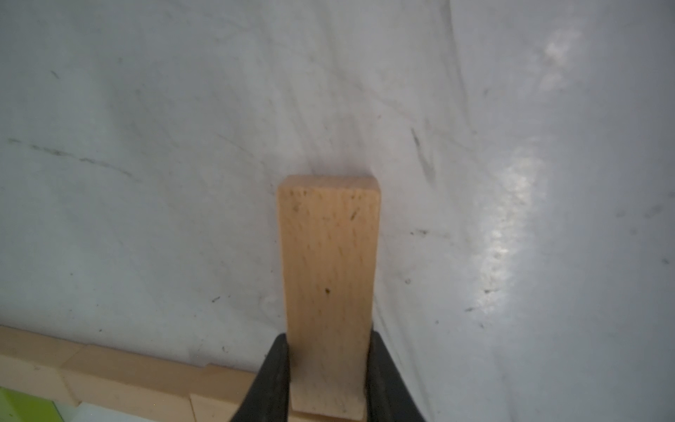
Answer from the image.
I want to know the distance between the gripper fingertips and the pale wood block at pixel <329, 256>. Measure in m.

0.045

